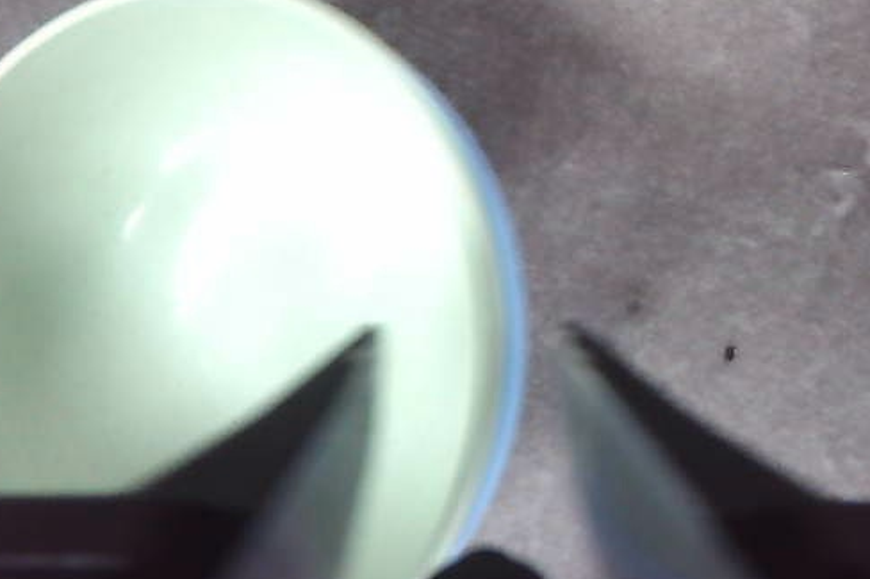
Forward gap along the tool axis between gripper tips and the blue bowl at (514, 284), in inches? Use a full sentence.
Only counting the approach direction, the blue bowl at (514, 284) is forward of the fingertip plane by 1.1 in.
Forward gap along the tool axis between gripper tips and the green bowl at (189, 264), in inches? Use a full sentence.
Only counting the approach direction, the green bowl at (189, 264) is forward of the fingertip plane by 3.1 in.
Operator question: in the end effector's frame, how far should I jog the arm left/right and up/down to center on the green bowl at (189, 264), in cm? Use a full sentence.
The in-plane displacement from the gripper axis to the green bowl at (189, 264) amounts to 7.5 cm left and 2.4 cm down.
